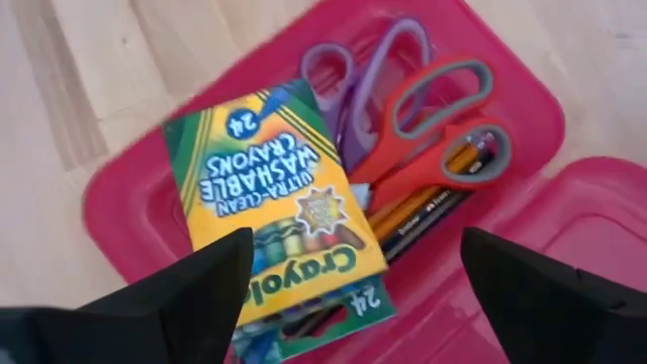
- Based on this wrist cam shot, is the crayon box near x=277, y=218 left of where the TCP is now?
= yes
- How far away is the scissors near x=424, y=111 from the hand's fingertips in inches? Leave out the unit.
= 3.7
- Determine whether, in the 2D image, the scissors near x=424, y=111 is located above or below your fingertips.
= above
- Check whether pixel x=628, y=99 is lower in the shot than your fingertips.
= no
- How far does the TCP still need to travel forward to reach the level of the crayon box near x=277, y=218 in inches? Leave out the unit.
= 1.1
